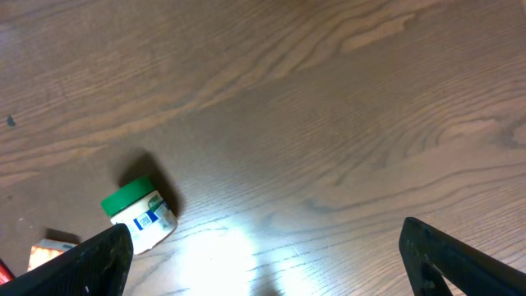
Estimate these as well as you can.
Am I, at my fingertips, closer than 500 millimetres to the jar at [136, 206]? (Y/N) Y
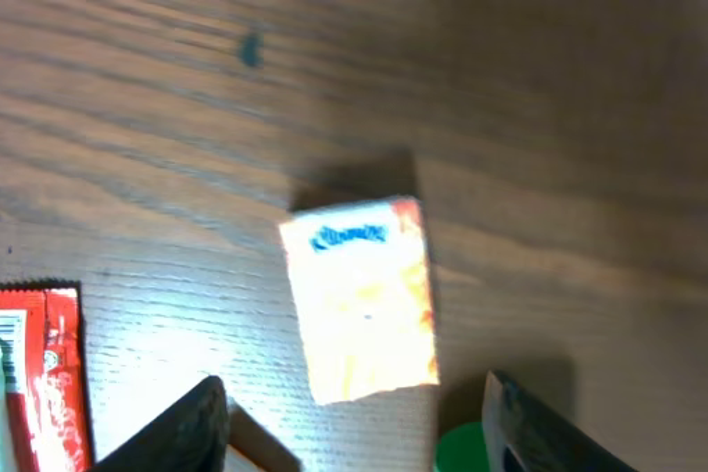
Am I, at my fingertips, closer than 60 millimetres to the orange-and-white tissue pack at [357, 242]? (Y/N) N
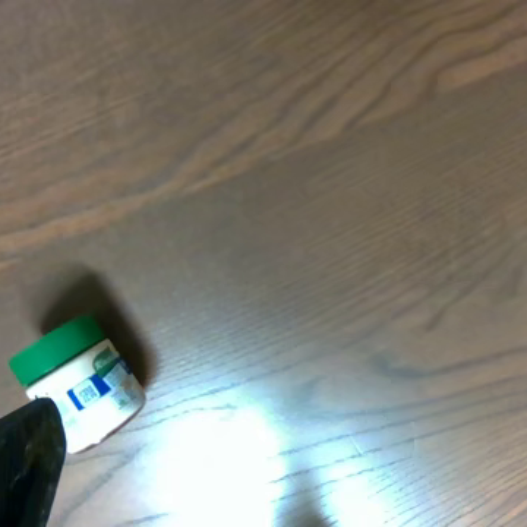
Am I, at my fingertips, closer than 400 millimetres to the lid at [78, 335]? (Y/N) Y
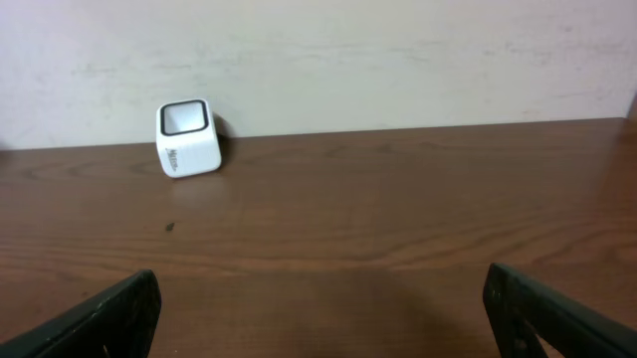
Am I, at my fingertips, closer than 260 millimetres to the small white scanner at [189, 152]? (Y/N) N
